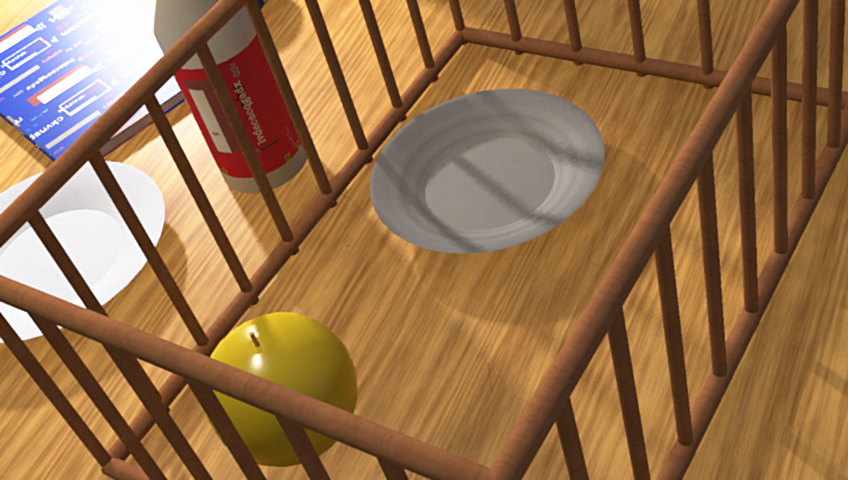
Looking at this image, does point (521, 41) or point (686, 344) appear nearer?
point (686, 344)

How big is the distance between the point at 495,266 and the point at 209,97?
0.218m

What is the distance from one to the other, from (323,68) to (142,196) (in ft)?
0.587

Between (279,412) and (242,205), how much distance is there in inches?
15.12

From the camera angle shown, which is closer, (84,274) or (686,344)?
(686,344)

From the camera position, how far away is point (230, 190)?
2.668ft

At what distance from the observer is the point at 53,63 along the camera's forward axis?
967 millimetres

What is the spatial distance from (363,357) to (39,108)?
1.345 ft

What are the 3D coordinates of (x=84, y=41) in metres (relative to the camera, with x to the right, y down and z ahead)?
(-0.292, -0.171, 0.980)

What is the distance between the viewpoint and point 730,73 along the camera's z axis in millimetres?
502

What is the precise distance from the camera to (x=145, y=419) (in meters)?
0.667

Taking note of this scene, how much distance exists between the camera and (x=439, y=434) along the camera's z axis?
62.7cm

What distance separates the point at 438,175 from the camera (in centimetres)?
76.7

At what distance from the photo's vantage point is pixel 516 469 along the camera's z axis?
1.277ft

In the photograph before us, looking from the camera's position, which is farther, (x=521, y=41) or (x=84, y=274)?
(x=521, y=41)

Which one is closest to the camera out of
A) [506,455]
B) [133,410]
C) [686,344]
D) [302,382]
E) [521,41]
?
[506,455]

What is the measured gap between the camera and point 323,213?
30.02 inches

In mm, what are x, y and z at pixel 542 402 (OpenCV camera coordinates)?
(42, 58, 404)

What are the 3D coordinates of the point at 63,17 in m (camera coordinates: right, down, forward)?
(-0.322, -0.199, 1.017)

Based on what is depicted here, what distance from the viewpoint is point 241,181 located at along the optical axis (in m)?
0.799

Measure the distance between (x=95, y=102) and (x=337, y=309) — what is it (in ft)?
1.079

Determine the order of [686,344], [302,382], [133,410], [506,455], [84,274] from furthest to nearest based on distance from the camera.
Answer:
1. [84,274]
2. [133,410]
3. [686,344]
4. [302,382]
5. [506,455]

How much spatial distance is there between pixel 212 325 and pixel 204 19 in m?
0.191
